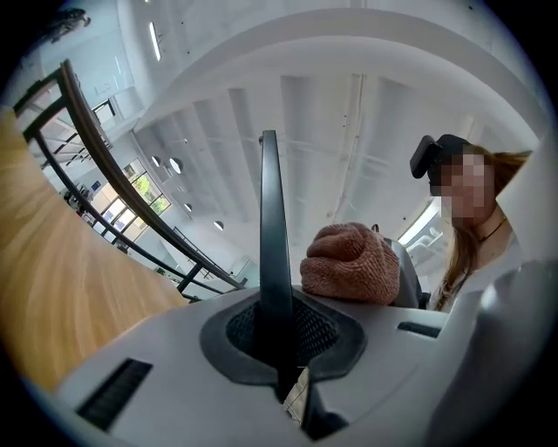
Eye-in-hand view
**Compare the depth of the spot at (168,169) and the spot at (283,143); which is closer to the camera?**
spot at (283,143)

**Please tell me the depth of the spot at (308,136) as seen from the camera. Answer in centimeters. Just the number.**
224

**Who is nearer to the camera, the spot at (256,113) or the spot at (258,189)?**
spot at (256,113)

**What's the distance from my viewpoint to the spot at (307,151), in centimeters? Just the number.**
247

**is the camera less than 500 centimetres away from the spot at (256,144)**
Yes.

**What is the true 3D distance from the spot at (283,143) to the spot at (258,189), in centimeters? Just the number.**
194

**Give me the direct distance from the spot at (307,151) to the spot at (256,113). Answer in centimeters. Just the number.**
141

